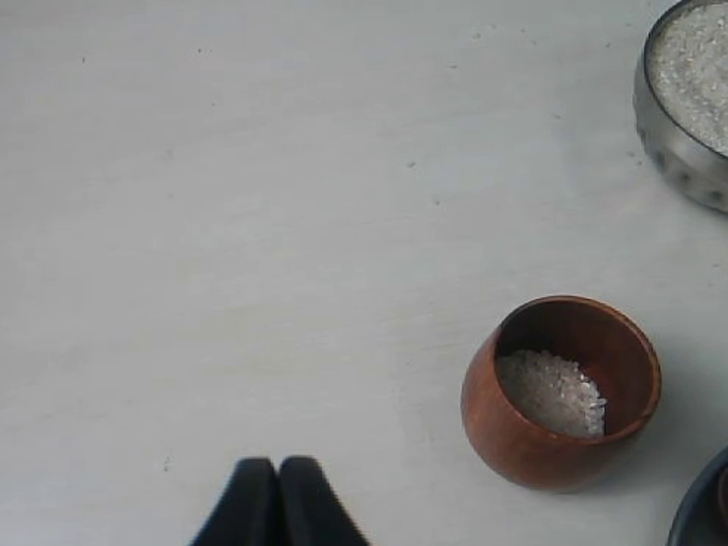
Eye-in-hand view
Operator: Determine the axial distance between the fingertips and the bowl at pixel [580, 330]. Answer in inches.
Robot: Roughly 8.1 inches
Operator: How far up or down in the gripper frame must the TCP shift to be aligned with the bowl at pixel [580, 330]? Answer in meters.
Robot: 0.048 meters down
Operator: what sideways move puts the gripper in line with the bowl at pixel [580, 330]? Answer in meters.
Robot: 0.140 meters to the right
